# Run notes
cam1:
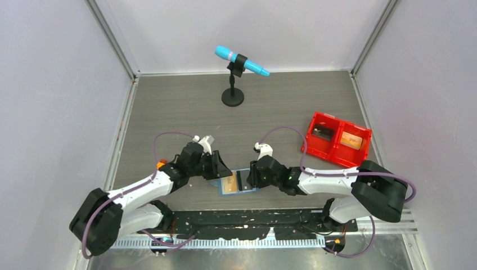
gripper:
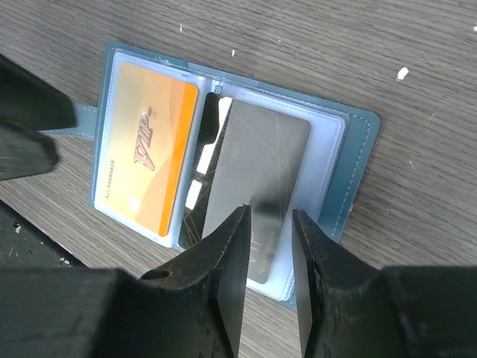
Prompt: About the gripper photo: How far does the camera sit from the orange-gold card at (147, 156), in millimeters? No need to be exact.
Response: 178 mm

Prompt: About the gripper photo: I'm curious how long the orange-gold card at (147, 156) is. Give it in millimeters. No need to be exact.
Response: 86 mm

